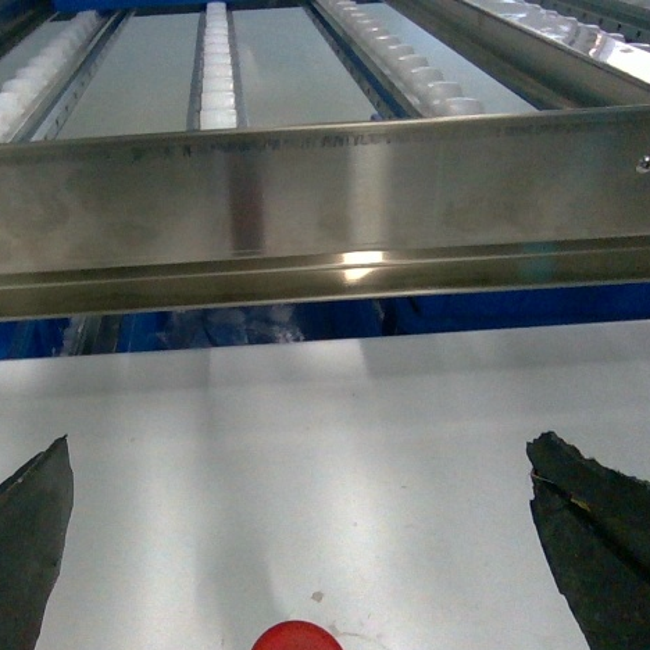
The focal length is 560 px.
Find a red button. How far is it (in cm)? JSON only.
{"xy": [296, 647], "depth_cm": 20.5}
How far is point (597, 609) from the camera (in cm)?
8.3
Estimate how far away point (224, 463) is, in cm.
33.8
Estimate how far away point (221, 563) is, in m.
0.297
